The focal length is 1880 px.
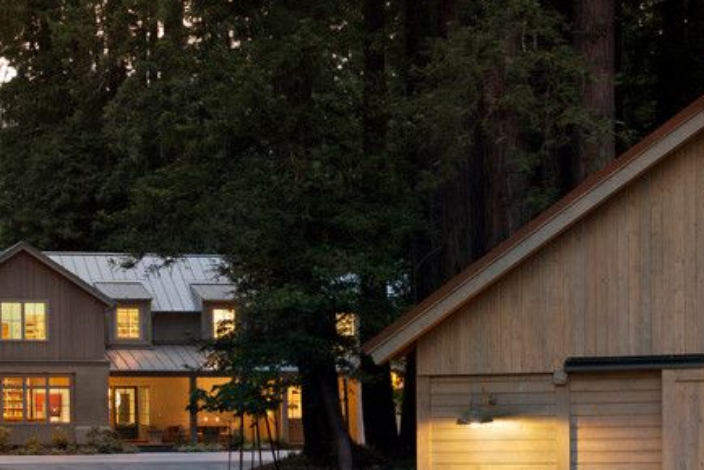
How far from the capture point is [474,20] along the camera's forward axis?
86.4ft

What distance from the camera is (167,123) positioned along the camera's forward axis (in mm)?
31606

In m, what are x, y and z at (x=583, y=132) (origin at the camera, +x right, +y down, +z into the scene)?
(3.04, -1.36, 24.66)

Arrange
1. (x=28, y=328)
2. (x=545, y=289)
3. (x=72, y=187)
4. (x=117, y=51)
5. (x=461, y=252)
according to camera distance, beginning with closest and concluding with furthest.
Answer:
(x=545, y=289), (x=461, y=252), (x=117, y=51), (x=28, y=328), (x=72, y=187)

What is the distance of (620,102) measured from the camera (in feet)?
116

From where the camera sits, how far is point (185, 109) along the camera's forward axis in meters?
31.4

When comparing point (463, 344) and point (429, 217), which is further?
point (429, 217)

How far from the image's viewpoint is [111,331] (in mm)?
60902

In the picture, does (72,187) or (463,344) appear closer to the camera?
(463,344)

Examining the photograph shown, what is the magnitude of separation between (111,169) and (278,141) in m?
33.7

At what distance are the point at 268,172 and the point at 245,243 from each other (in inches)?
50.2

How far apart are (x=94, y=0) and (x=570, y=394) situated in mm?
45951

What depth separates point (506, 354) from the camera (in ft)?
61.1

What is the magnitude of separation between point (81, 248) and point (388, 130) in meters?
37.5

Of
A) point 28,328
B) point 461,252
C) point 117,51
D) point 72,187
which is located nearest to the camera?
point 461,252

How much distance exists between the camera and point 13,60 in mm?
66347

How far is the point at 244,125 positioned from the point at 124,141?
6781 mm

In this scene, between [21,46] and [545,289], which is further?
[21,46]

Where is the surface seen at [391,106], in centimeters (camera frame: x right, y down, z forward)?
(58, -189, 2755)

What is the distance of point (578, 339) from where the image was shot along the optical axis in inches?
717

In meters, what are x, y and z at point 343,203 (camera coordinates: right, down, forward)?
(-0.15, -0.54, 31.88)

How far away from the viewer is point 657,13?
125ft

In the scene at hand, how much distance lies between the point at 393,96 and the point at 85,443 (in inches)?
1156
